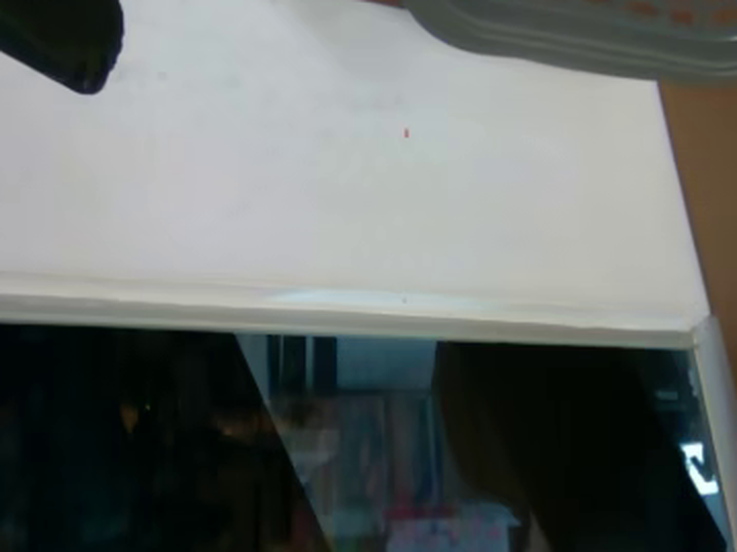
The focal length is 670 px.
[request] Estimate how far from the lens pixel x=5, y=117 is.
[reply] 606 mm
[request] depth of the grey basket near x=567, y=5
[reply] 434 mm
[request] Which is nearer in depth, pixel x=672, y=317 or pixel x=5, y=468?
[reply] pixel x=5, y=468
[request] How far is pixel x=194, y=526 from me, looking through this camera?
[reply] 562 mm
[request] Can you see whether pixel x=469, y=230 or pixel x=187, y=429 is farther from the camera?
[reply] pixel x=469, y=230
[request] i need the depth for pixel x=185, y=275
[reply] 592 mm
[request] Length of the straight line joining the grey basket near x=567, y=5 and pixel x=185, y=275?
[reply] 374 mm
